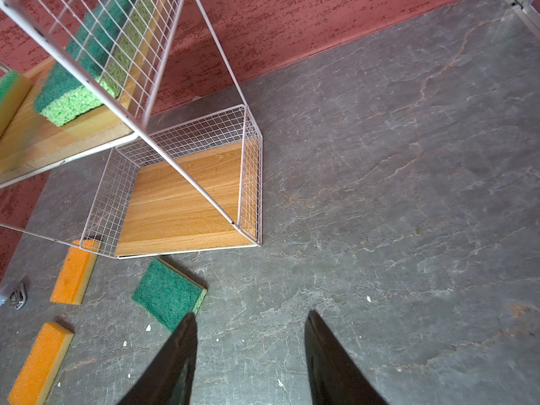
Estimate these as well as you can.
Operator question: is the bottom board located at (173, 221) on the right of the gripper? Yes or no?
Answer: No
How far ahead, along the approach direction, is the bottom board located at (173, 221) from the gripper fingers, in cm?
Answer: 29.2 centimetres
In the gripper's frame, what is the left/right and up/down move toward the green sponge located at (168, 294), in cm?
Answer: 11.7 centimetres left and 19.5 centimetres down
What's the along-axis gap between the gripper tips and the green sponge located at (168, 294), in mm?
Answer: 189 millimetres
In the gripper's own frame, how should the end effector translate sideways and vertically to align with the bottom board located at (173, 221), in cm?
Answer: 13.0 centimetres left and 13.7 centimetres down
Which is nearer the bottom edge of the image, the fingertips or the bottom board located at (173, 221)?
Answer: The fingertips
